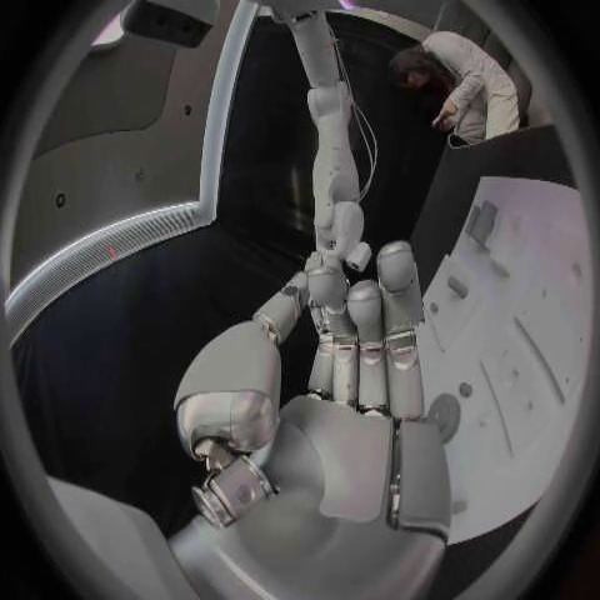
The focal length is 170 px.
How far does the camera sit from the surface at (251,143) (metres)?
1.19 metres, roughly.

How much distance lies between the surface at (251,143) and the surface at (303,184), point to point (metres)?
I'd say 0.57 metres.

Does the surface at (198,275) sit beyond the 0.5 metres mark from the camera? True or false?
true

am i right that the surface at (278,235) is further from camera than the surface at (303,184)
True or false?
true

